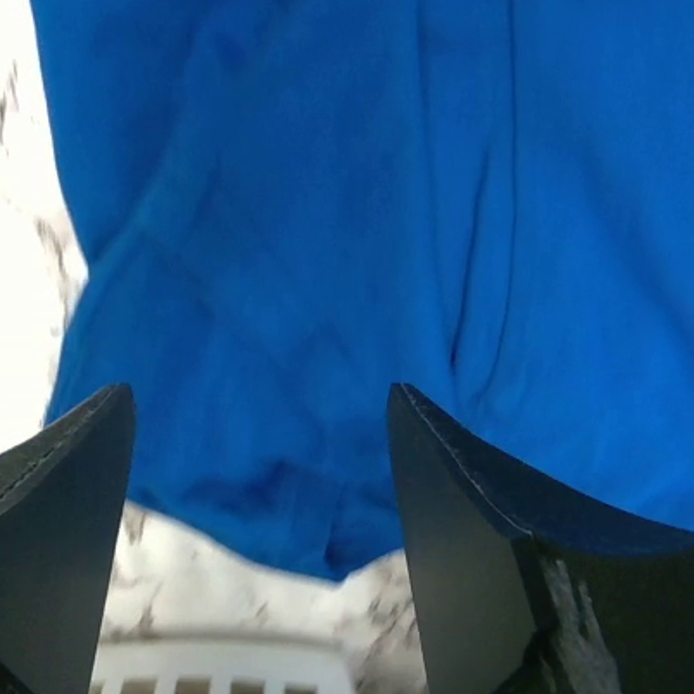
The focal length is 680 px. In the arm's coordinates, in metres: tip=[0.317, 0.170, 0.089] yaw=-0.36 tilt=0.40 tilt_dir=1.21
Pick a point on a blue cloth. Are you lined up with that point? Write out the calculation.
Blue cloth: pixel (491, 151)
Spot straight below the gripper: (264, 280)
Offset right in the picture ~ 0.066 m
Offset up in the picture ~ 0.038 m
Picture right, in the arm's axes = (cos(yaw), sin(yaw)) = (cos(-0.36), sin(-0.36)) = (0.936, -0.352)
Picture up, in the arm's axes = (-sin(yaw), cos(yaw)) = (0.352, 0.936)
Move = offset right * picture right + offset up * picture up = 0.066 * (0.936, -0.352) + 0.038 * (0.352, 0.936) = (0.075, 0.012) m
New position = tip + move = (0.317, 0.170) + (0.075, 0.012) = (0.392, 0.182) m
Distance to move = sqrt(0.075**2 + 0.012**2) = 0.076 m
Lined up (within 0.02 m)? 0.076 >= 0.02, so no
